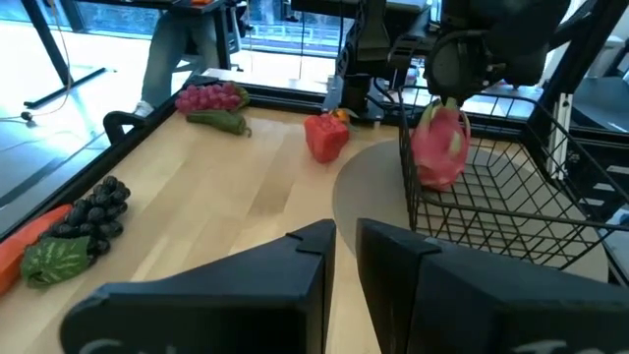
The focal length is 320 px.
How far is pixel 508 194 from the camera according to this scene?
0.518 metres

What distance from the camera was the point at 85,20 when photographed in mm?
3429

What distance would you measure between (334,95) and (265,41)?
2.963m

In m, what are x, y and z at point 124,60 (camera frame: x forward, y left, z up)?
(3.226, 1.978, 1.223)

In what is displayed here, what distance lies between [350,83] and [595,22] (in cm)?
39.9

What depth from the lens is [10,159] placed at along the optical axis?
6.348 ft

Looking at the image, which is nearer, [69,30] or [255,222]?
[255,222]

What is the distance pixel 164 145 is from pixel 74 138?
2114 mm

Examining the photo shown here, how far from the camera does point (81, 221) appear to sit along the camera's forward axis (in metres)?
0.369

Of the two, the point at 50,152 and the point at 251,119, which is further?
the point at 50,152

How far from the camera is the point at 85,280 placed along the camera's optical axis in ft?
1.154

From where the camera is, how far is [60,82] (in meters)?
2.691

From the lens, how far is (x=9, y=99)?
97.17 inches

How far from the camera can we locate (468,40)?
35.9 cm

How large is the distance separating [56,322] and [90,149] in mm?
2169

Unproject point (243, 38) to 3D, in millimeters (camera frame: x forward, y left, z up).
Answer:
(3046, 713, 1356)

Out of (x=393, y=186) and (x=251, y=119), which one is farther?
(x=251, y=119)

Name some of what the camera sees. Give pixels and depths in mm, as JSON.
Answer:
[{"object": "pink dragon fruit", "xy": [439, 147], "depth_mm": 452}]
